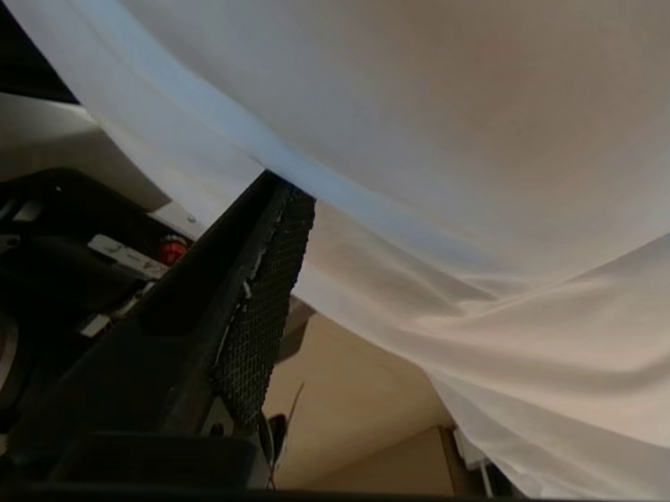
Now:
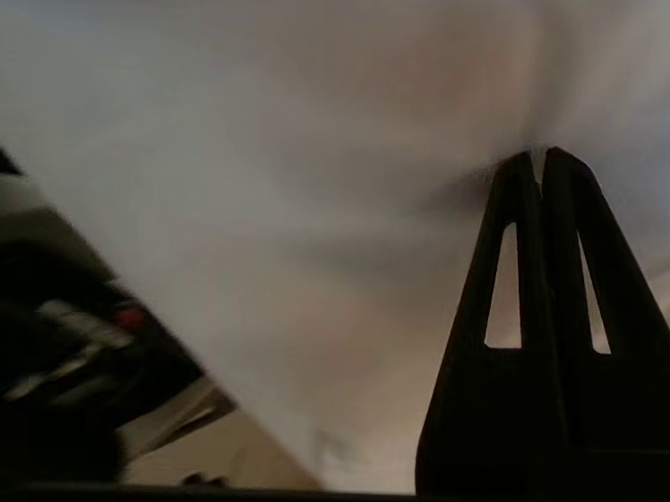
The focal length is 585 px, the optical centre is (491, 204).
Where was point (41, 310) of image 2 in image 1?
[93, 245]
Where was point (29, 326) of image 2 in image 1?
[84, 263]
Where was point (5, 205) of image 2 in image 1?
[44, 129]
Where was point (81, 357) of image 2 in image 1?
[142, 299]
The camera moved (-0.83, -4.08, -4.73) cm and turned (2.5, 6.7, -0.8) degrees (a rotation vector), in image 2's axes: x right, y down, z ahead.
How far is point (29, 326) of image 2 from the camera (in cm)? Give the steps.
Match in image 1: (84, 263)
Lens distortion: too large to triangulate
Estimated depth ≈ 53.2 cm
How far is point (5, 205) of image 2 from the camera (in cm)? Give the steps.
Match in image 1: (44, 129)
Lens distortion: too large to triangulate
Estimated depth ≈ 41.0 cm
